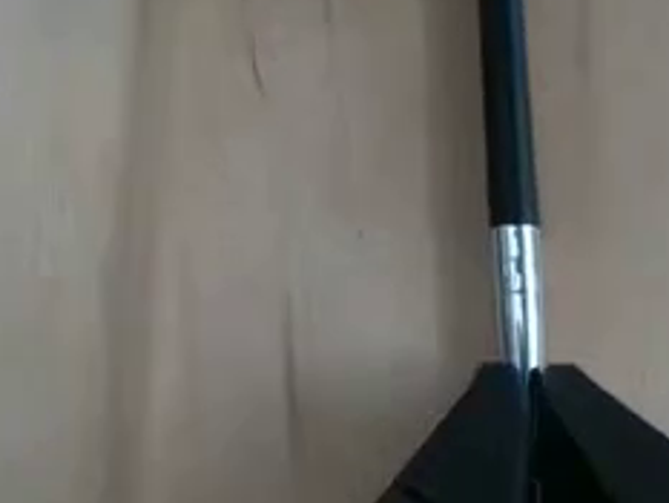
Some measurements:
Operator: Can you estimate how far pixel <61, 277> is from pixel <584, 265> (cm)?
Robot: My estimate is 5.9 centimetres.
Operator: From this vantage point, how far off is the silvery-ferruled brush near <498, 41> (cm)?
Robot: The silvery-ferruled brush near <498, 41> sits about 10.9 centimetres away.
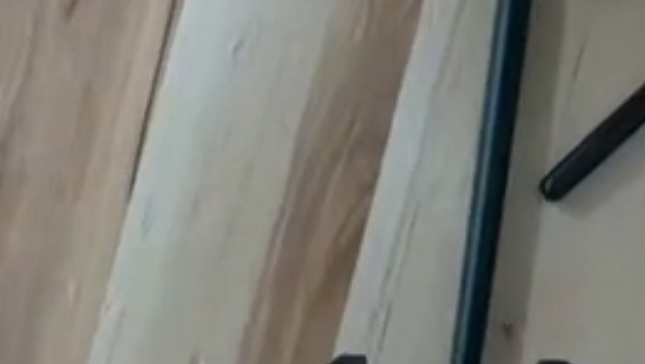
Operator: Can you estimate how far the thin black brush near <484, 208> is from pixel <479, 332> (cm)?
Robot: My estimate is 2.3 centimetres.
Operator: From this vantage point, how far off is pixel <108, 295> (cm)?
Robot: Pixel <108, 295> sits about 15.2 centimetres away.
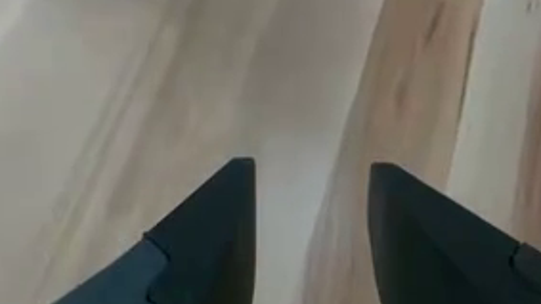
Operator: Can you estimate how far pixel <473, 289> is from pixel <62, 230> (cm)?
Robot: My estimate is 16.6 centimetres.
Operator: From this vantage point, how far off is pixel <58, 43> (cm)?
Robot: Pixel <58, 43> sits about 23.4 centimetres away.
